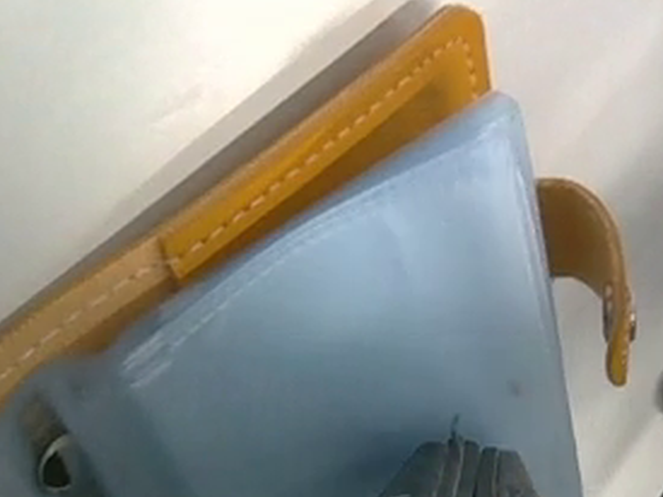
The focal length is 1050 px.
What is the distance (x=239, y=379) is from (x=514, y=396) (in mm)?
47

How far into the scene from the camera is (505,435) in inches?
6.15

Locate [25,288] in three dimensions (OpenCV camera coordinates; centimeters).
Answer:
(-3.0, 0.4, 11.2)

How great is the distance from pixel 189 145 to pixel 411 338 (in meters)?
0.039

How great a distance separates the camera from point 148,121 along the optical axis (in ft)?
0.390

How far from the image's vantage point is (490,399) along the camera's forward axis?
152 mm

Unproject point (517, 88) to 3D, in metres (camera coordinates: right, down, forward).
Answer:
(0.031, -0.027, 0.175)

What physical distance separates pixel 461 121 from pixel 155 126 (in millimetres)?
40

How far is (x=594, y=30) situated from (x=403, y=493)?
10.8cm

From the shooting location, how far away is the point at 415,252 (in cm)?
13.6

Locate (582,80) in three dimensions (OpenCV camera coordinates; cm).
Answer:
(4.7, -3.1, 19.3)

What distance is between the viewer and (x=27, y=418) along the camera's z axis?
11.2cm

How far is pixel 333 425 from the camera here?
138 millimetres

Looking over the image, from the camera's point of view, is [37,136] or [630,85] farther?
[630,85]

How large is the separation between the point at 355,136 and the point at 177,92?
0.026 meters

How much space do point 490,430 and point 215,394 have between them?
4.7 centimetres

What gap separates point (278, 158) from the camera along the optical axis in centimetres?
12.9

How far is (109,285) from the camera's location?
117mm

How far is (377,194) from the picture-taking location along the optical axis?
0.425ft
